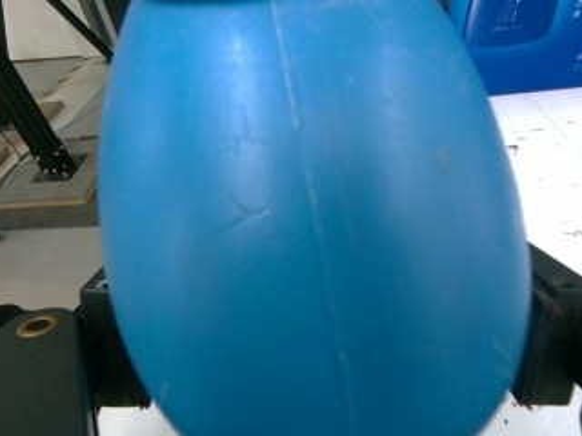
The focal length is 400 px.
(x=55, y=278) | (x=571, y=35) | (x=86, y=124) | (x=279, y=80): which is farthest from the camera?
(x=86, y=124)

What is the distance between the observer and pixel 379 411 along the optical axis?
0.050 meters

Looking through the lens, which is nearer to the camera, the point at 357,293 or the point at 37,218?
the point at 357,293

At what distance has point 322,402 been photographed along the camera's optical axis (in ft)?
0.161

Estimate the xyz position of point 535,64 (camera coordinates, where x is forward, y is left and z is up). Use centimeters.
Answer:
(33.2, -20.4, 12.8)

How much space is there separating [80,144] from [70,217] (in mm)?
461

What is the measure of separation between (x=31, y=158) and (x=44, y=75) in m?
1.098

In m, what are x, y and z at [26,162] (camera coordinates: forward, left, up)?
(1.616, 1.104, 0.232)

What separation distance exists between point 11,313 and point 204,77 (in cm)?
43.7

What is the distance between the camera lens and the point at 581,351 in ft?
0.234

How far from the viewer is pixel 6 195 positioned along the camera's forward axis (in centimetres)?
146.1

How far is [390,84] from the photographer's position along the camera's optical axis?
47mm

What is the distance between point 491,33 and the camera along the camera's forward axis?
314mm

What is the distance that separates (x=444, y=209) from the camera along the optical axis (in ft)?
0.157

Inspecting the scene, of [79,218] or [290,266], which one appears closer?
[290,266]

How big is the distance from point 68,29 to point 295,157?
3106 mm

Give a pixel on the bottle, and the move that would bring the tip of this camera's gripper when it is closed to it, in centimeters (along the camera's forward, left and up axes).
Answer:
(311, 226), offset (-6.7, 0.4, 0.5)

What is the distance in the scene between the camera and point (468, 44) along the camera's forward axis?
0.320 metres
